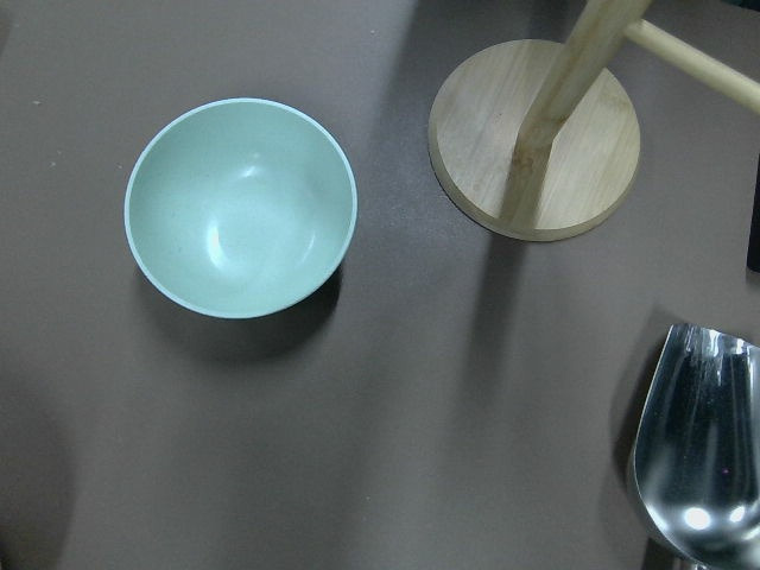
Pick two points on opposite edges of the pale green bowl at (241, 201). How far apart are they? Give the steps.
Real size ≈ 13.3 cm
Opposite edges: (125, 208), (355, 208)
Apparent size = 355 - 125 = 230 px
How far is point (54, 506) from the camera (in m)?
0.334
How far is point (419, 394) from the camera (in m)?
0.354
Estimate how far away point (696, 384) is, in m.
0.344
